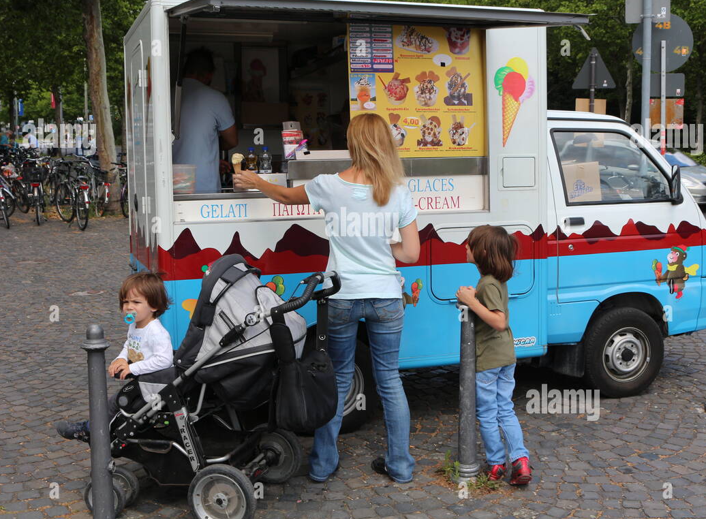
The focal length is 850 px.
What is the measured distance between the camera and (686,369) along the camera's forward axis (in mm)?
6678

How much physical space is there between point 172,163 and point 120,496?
78.6 inches

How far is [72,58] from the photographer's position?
2572 centimetres

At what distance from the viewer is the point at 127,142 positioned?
6.17 m

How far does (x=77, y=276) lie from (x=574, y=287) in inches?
285

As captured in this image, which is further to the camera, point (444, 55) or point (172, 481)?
point (444, 55)

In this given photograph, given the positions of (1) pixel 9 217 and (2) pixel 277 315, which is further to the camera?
(1) pixel 9 217

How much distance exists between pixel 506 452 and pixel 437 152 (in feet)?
6.03

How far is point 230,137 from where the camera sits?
18.2ft

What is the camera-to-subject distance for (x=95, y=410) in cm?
368

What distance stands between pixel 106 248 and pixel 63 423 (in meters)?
9.45

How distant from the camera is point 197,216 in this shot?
4.77 meters

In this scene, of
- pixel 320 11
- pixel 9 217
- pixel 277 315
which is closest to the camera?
pixel 277 315

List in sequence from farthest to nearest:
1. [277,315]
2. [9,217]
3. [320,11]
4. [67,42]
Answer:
[67,42], [9,217], [320,11], [277,315]

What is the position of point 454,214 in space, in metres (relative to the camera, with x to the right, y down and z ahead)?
(0.62, -0.28, 5.20)

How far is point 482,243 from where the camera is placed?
4395mm

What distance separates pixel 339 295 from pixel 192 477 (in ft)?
3.72

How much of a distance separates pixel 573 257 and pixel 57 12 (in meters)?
16.2

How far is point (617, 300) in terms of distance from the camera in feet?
19.0

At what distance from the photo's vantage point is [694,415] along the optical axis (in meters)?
5.55

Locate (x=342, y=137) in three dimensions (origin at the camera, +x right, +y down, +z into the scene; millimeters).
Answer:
(-84, -969, 6757)

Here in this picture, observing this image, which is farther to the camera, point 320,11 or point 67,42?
point 67,42

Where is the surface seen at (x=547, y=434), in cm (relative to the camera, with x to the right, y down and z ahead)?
(119, 107, 518)
